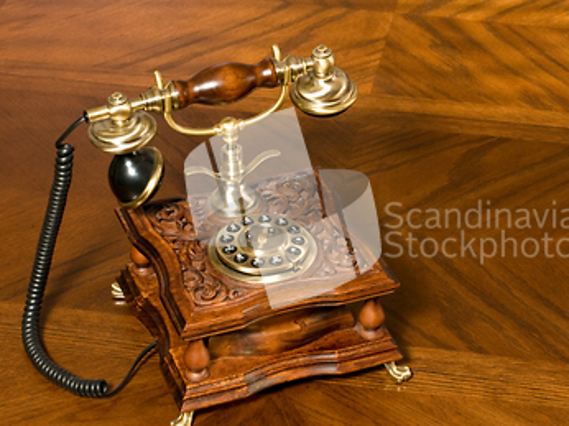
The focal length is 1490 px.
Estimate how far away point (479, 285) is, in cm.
147.0
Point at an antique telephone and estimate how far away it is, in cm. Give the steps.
Location: (234, 244)
Edge pixels: (158, 73), (290, 379)
Apparent size = √((290 − 158)² + (379 − 73)²) = 333 px
True size ≈ 29.3 cm
Depth = focal length × true size / apparent size = 1490 × 29.3 / 333 = 131.1 cm
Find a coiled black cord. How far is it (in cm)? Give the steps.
Location: (41, 280)
Edge pixels: (64, 132), (71, 392)
Apparent size = √((71 − 64)² + (392 − 132)²) = 260 px
True size ≈ 23.9 cm
Depth = focal length × true size / apparent size = 1490 × 23.9 / 260 = 137.0 cm
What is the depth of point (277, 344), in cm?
133.8
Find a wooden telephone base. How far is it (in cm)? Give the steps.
Location: (242, 316)
Edge pixels: (117, 280), (407, 369)
Apparent size = √((407 − 117)² + (369 − 280)²) = 303 px
True size ≈ 27.0 cm
Depth = focal length × true size / apparent size = 1490 × 27.0 / 303 = 132.8 cm
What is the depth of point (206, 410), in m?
1.338
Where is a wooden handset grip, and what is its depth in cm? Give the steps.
Location: (224, 83)
Edge pixels: (178, 94), (275, 71)
Apparent size = √((275 − 178)² + (94 − 71)²) = 100 px
True size ≈ 8.1 cm
Depth = focal length × true size / apparent size = 1490 × 8.1 / 100 = 120.7 cm
